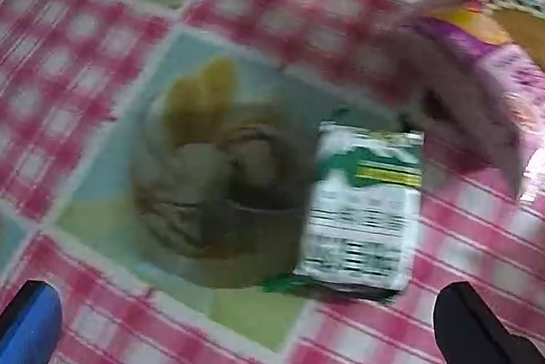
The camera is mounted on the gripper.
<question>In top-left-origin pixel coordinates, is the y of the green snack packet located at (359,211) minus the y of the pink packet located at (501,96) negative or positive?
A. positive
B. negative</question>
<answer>A</answer>
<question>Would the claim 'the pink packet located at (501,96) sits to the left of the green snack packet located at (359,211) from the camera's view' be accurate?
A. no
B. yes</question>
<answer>A</answer>
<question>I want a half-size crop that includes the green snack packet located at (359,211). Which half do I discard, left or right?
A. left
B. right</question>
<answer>A</answer>
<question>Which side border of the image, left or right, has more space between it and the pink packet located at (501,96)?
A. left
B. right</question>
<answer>A</answer>
